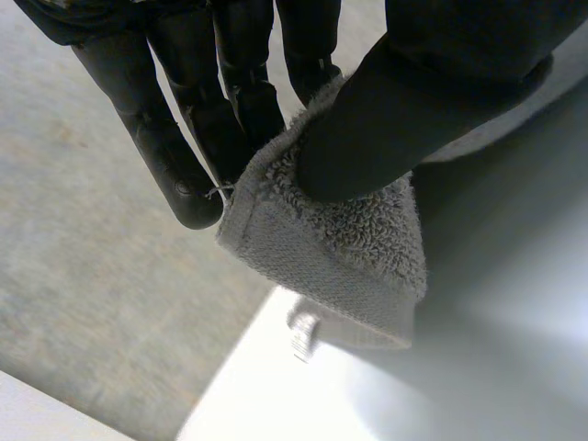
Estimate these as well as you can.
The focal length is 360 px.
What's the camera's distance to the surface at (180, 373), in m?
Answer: Approximately 0.576 m
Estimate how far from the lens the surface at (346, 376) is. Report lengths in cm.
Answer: Approximately 28.6 cm
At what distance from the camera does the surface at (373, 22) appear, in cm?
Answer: Approximately 69.6 cm
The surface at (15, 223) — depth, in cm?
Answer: Approximately 51.7 cm
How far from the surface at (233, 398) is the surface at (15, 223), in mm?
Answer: Approximately 400 mm
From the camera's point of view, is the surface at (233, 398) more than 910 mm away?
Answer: No
